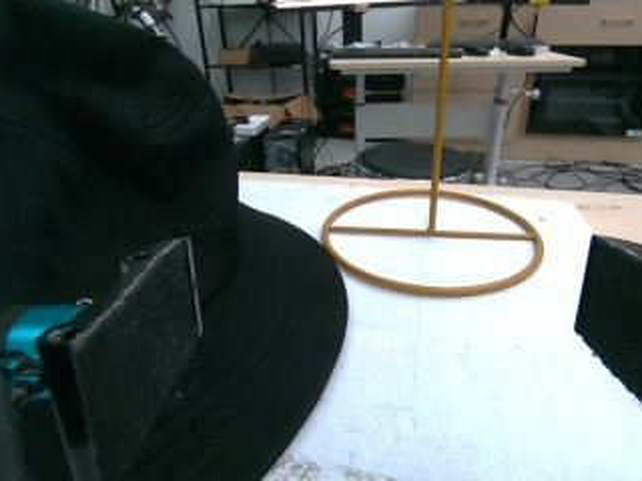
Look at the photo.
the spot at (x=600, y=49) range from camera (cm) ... 209
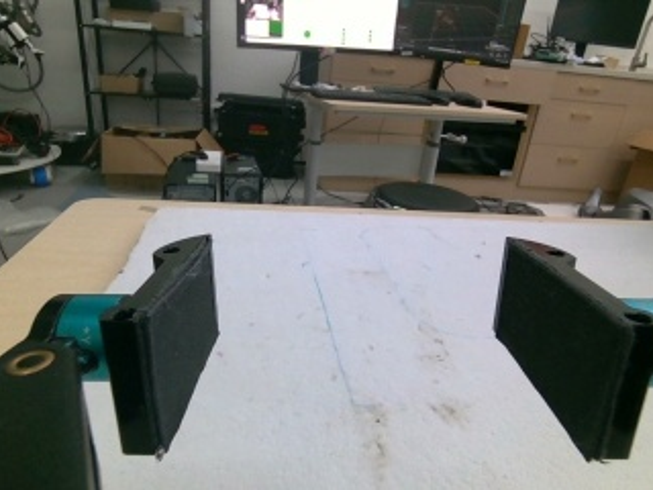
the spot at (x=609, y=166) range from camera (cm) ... 288
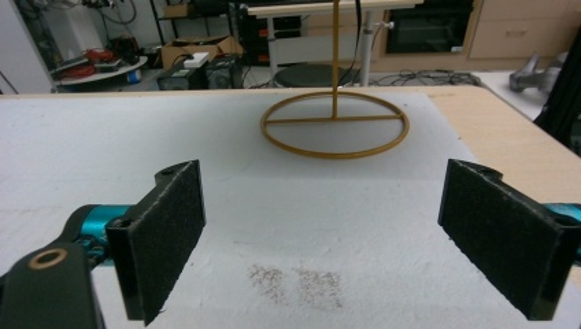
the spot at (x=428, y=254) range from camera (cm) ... 17
